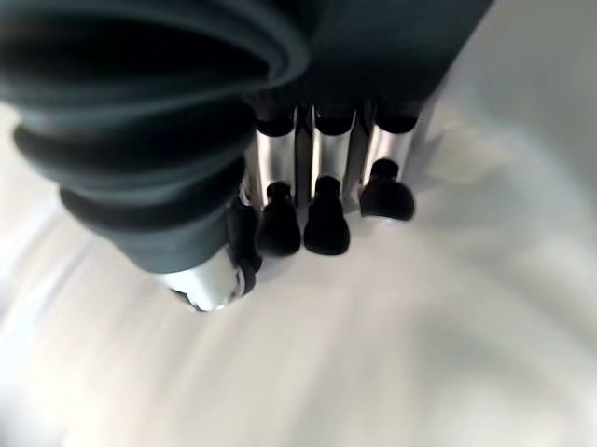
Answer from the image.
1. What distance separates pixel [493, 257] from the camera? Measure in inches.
It's 7 inches away.
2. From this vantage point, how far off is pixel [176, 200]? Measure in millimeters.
67 millimeters or so.
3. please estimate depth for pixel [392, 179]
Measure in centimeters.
11 centimeters or so.
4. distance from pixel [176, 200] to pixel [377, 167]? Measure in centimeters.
About 8 centimeters.
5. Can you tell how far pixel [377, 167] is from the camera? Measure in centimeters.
Pixel [377, 167] sits about 12 centimeters away.
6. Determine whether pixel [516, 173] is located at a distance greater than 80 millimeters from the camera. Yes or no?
yes
